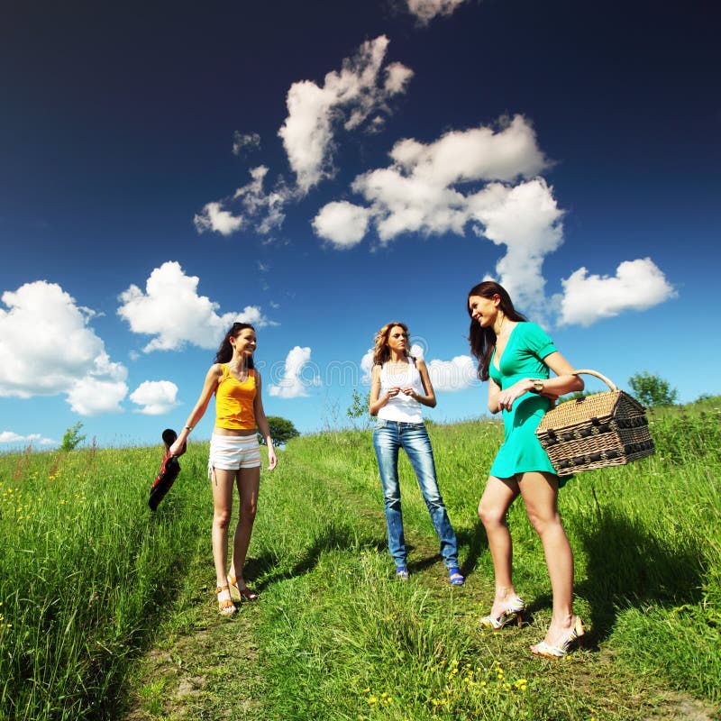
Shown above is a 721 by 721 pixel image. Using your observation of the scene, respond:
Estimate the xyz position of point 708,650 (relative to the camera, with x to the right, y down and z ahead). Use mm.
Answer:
(2069, 1721, 2627)

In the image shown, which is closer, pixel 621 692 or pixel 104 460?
pixel 621 692

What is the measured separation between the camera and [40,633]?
117 inches

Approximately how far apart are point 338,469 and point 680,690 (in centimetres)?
897

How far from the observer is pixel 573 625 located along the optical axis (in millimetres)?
2873

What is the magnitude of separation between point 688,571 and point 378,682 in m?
2.46

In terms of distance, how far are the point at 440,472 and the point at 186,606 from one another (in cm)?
441

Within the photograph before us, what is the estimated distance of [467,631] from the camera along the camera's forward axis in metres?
3.10

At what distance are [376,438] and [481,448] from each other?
379 centimetres

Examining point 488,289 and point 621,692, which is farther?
point 488,289

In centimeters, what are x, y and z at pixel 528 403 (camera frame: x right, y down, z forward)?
(114, 29, 300)

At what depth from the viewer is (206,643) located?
3432mm

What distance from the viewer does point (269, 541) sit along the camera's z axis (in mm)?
5520

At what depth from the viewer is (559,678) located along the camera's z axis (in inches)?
105

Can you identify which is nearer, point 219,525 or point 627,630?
point 627,630

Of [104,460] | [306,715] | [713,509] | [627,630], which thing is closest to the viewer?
[306,715]

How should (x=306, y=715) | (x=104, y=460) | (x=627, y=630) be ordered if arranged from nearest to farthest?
(x=306, y=715), (x=627, y=630), (x=104, y=460)

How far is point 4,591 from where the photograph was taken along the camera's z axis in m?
3.16

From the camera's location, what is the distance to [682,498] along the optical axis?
4.04 m

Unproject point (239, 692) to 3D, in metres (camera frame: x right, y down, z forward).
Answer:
(-0.77, 2.11, 2.81)

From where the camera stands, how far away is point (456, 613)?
3531 mm

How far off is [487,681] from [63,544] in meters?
3.57

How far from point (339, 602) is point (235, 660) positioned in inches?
32.8
